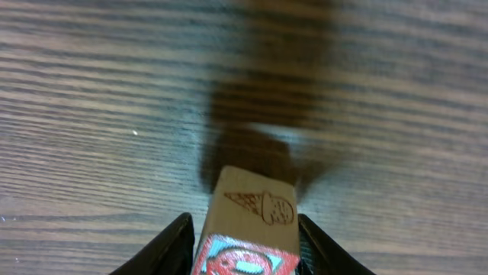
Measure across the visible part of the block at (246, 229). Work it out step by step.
Real span ≈ 3.0 cm
Edge pixels: (206, 219), (298, 243)
Apparent span = √((298 − 206)² + (243 − 219)²) = 95 px
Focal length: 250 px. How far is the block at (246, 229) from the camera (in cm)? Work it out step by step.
Depth = focal length × real span ÷ apparent span = 250 × 3.0 ÷ 95 = 7.9 cm
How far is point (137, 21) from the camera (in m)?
0.071
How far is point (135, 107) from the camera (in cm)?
8.7
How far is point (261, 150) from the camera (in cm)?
9.1
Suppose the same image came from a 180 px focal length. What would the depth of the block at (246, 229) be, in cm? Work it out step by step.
Depth = focal length × real span ÷ apparent span = 180 × 3.0 ÷ 95 = 5.7 cm
